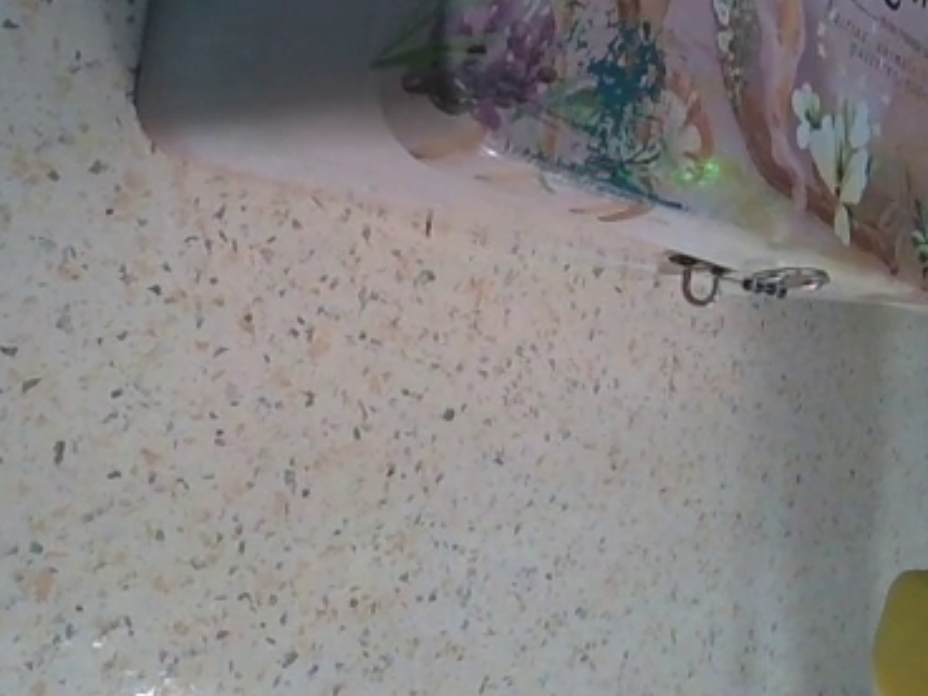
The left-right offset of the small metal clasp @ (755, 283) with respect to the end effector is 7.8 centimeters right.
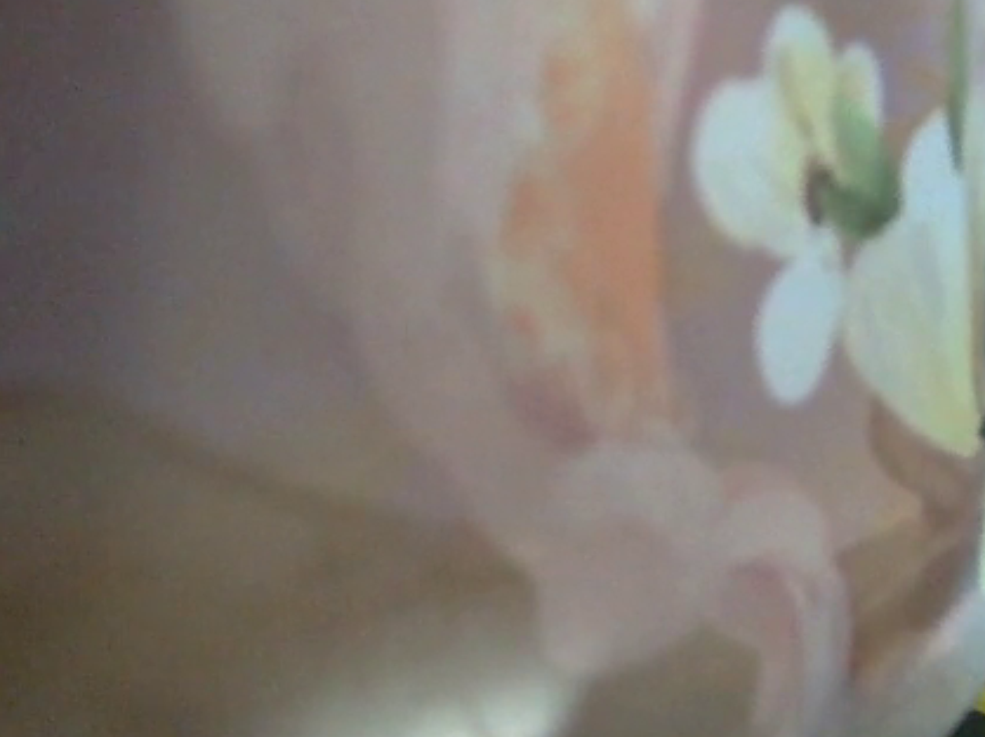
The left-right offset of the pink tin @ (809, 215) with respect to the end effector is 1.3 centimeters right.
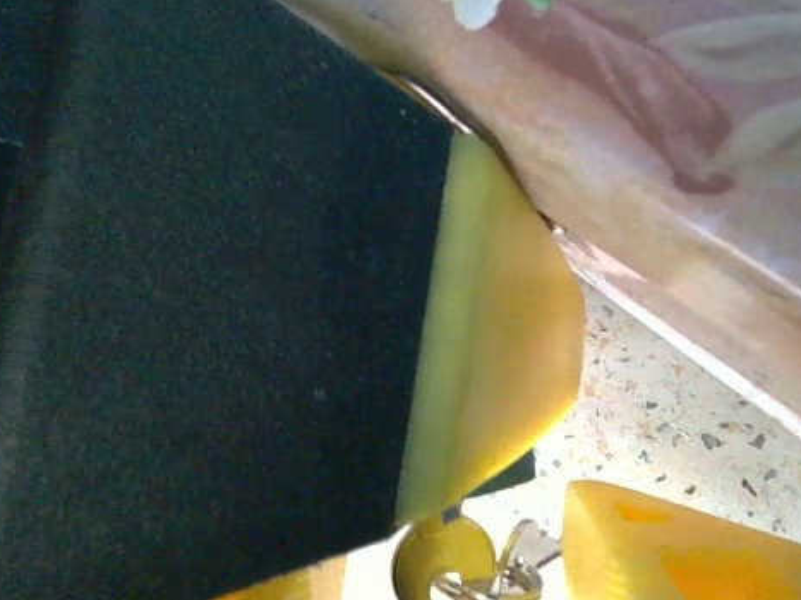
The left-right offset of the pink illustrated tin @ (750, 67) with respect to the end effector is 2.3 centimeters right.
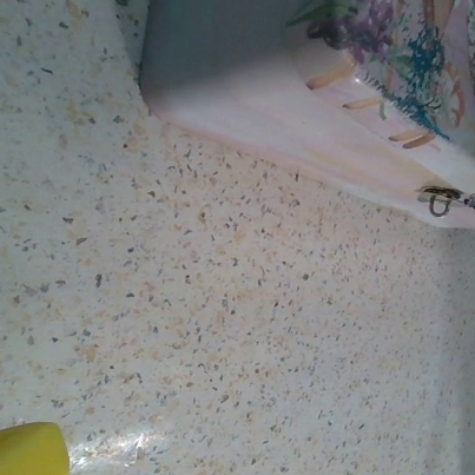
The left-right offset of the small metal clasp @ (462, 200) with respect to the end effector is 7.1 centimeters right.
